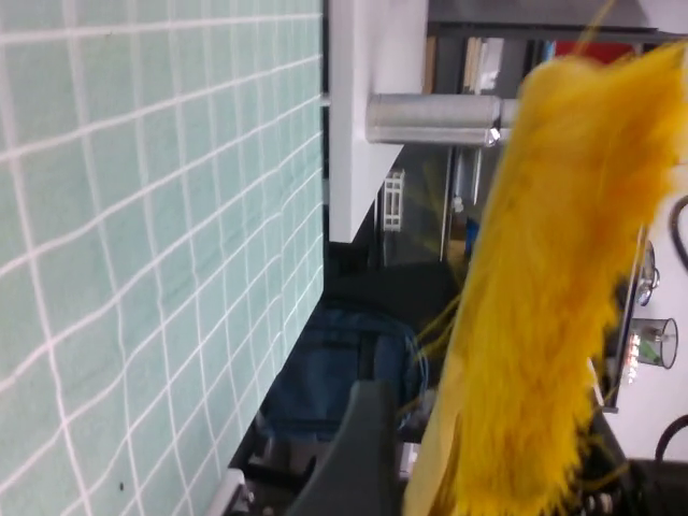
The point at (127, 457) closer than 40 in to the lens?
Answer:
yep
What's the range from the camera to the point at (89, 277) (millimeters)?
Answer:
371 mm
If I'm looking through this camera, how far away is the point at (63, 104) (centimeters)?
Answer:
33.8 cm
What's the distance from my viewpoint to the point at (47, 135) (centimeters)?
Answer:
32.6 cm
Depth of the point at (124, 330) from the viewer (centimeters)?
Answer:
41.3 cm
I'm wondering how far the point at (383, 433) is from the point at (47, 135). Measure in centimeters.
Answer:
29.5 cm
